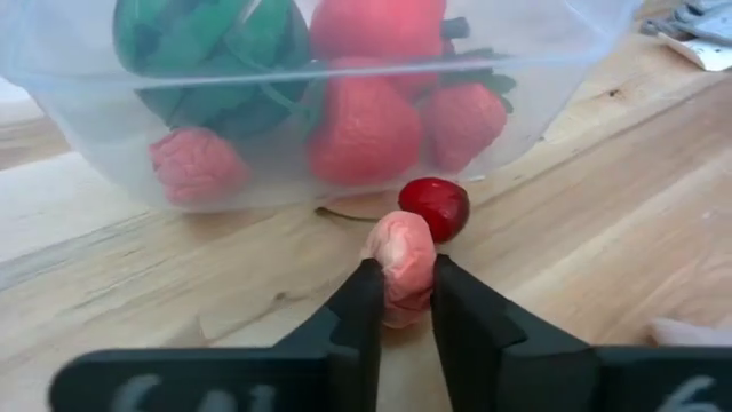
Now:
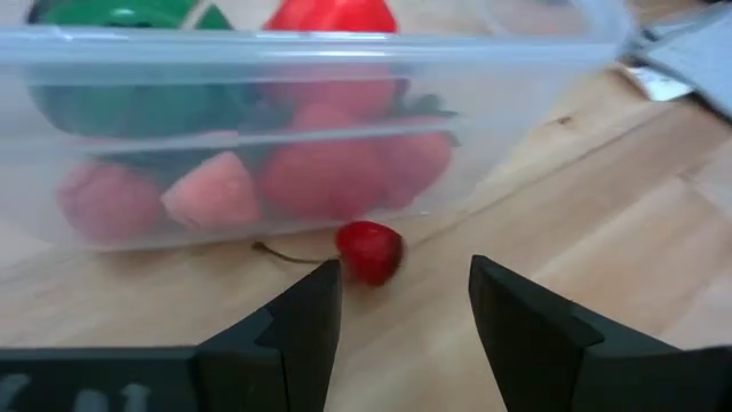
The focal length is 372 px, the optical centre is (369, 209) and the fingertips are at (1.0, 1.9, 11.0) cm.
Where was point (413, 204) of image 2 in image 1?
[468, 167]
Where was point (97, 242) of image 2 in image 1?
[184, 203]
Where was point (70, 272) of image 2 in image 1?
[158, 231]
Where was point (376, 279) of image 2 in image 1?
[442, 233]
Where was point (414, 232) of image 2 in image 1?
[473, 194]
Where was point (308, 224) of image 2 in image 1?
[366, 189]
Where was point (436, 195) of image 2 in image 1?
[489, 160]
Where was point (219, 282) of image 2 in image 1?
[287, 241]
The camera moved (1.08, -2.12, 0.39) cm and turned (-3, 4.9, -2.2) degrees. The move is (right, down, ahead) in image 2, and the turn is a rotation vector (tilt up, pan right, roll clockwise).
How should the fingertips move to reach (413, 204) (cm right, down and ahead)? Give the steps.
Same point in image 1: (468, 167)
Lens distortion: small
Corrected for the turn = (468, 167) rotated by (3, -4.9, 2.2) degrees = (437, 151)
Shift in y = 151 - 204 = -53 px
Pixels from centre = 151 - 209 = -58 px
Depth = (focal length * move down - pixels from centre * move ahead) / shift = (372 * (-2.12) - (-58) * 0.39) / (-53) = (-788.64 - (-22.62)) / (-53) = -766.02 / (-53) = 14.5 cm
Right of the camera = (x - centre x) * depth / focal length = (413 - 369) * 14.5 / 372 = 1.7 cm
Down from the camera = (y - centre y) * depth / focal length = (204 - 209) * 14.5 / 372 = -0.2 cm
From the fingertips = (right, down, depth) - fingertips = (1.7, -0.2, 14.5) - (1.0, 1.9, 11.0) = (0.7, -2.1, 3.5) cm
Would the fingertips close on that exact spot? no
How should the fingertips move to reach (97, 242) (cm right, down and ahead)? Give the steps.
Same point in image 1: (184, 203)
Lens distortion: small
Corrected for the turn = (184, 203) rotated by (3, -4.9, 2.2) degrees = (143, 175)
Shift in y = 175 - 242 = -67 px
Pixels from centre = 175 - 209 = -34 px
Depth = (focal length * move down - pixels from centre * move ahead) / shift = (372 * (-2.12) - (-34) * 0.39) / (-67) = (-788.64 - (-13.26)) / (-67) = -775.38 / (-67) = 11.6 cm
Right of the camera = (x - centre x) * depth / focal length = (97 - 369) * 11.6 / 372 = -8.5 cm
Down from the camera = (y - centre y) * depth / focal length = (242 - 209) * 11.6 / 372 = 1.0 cm
From the fingertips = (right, down, depth) - fingertips = (-8.5, 1.0, 11.6) - (1.0, 1.9, 11.0) = (-9.5, -0.9, 0.6) cm
Would the fingertips close on that exact spot? no
